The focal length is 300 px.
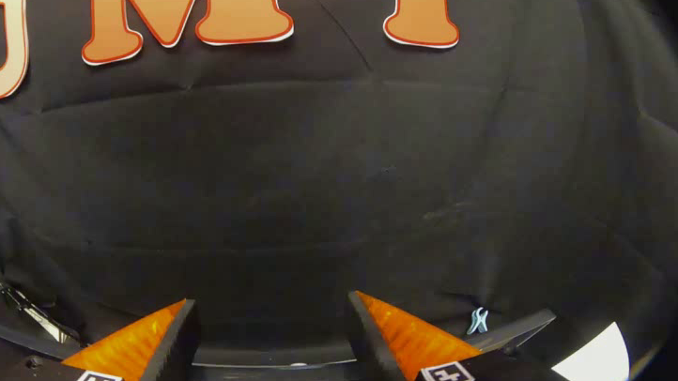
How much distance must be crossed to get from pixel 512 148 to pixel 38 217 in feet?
4.086

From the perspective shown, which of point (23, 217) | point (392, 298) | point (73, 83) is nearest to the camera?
point (73, 83)

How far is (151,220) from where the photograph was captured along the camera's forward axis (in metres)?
0.554

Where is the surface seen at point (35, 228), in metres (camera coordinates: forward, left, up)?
(0.489, 0.791, -0.135)

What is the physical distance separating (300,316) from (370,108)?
2.190 ft

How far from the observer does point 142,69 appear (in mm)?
403

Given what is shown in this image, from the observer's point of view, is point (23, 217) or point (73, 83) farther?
point (23, 217)

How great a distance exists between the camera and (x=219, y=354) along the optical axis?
81.9cm

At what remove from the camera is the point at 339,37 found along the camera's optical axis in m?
0.463

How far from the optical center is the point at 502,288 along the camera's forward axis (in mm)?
1053

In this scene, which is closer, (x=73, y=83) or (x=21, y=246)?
(x=73, y=83)

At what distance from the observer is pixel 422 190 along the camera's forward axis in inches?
26.51

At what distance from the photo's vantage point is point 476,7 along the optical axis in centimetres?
47.9

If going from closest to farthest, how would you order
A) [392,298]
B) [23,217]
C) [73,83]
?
[73,83]
[23,217]
[392,298]

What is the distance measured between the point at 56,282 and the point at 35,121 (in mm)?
619

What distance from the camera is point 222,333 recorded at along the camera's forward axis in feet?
2.603

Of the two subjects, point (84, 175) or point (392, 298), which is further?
point (392, 298)

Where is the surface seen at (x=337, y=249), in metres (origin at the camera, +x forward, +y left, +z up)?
(0.696, 0.000, -0.156)

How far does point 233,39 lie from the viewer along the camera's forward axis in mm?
422

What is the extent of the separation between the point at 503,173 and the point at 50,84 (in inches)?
42.58

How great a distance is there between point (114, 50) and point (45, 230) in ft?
1.898

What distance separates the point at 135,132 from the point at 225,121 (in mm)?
178

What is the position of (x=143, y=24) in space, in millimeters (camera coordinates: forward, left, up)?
(359, 315, 332)
